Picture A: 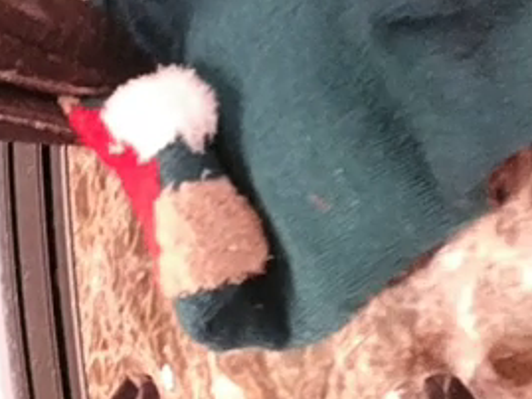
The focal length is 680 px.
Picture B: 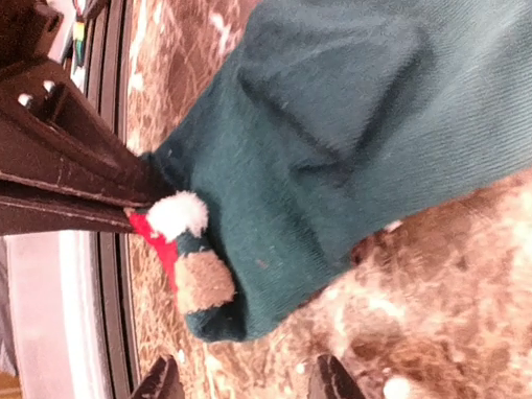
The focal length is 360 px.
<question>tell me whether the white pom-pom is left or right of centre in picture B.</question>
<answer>left</answer>
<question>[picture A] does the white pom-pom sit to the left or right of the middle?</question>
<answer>left</answer>
